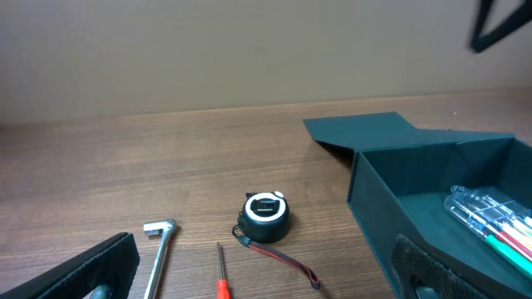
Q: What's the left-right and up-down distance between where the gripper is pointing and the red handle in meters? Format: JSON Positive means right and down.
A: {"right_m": -0.040, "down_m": 0.147}
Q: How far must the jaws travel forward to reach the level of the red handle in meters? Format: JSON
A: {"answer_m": 0.095}
